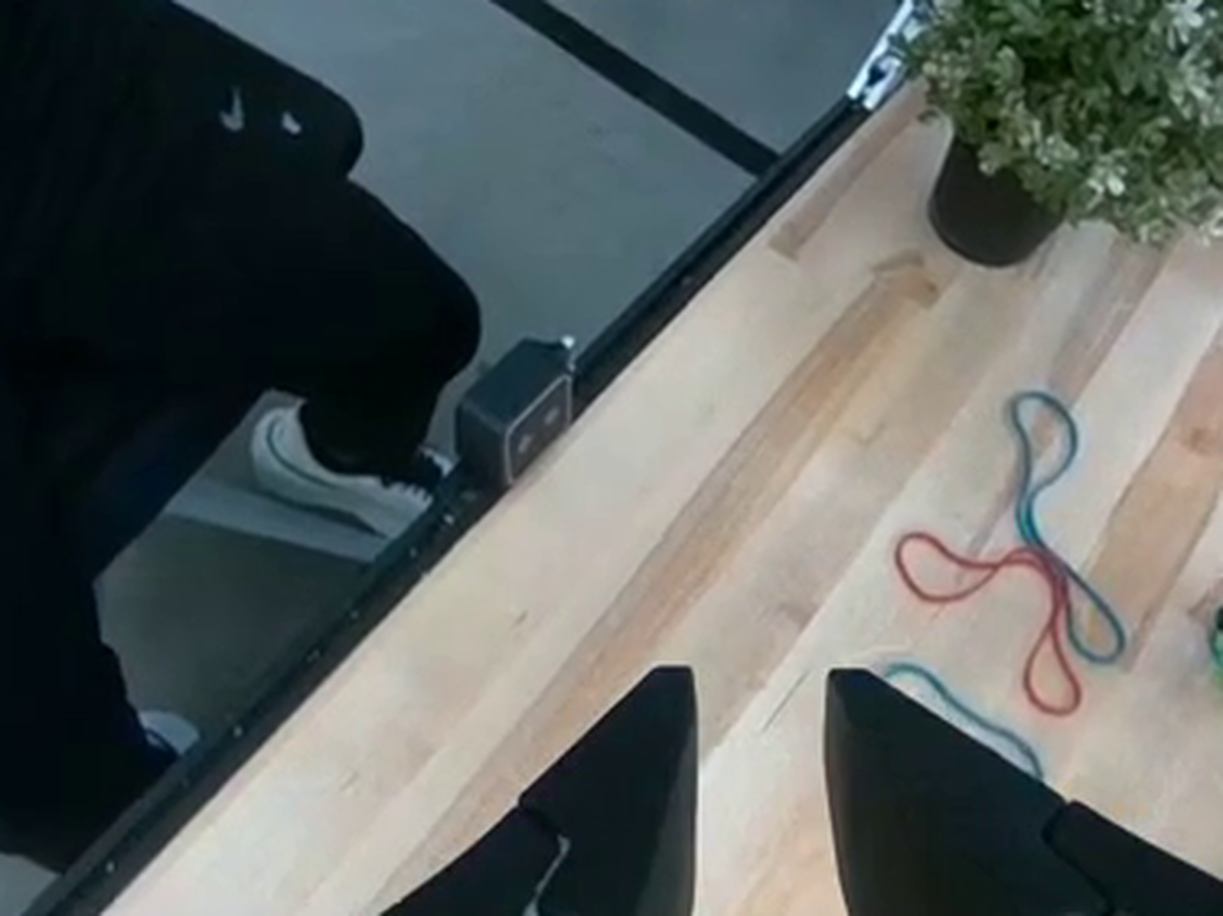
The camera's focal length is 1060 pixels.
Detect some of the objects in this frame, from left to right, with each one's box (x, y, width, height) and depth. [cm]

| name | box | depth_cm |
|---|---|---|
| black control box | [457, 339, 117, 150] | 43.2 |
| red rope | [894, 531, 189, 186] | 48.9 |

